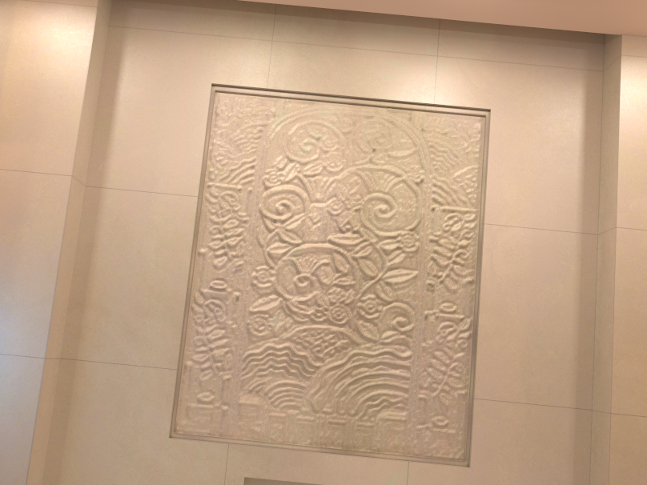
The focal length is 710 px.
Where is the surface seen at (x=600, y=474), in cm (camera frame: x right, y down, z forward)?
(94, 79, 245)

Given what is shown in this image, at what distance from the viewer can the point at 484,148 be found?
8.93 feet

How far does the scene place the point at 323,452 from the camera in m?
2.52

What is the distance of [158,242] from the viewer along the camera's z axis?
8.55 feet

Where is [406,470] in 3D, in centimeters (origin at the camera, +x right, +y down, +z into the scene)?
(29, 80, 251)

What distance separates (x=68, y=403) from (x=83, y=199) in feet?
2.45

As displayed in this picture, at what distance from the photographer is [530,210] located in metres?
2.67

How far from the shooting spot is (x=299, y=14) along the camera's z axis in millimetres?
2767

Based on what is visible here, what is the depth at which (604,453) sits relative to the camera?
95.6 inches

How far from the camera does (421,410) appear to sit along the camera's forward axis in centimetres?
257

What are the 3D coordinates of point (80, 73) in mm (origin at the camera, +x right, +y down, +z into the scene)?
(-878, -612, 2544)

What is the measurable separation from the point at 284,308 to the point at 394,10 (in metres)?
1.16

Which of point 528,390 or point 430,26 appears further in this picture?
point 430,26

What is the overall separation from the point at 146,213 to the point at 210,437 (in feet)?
2.79

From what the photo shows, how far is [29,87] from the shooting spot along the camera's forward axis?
253 centimetres

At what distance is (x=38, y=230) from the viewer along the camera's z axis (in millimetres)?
2448

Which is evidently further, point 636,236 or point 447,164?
point 447,164

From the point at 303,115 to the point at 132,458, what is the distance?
1.41 m

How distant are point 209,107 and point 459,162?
3.20ft

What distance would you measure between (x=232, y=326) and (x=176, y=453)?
49cm
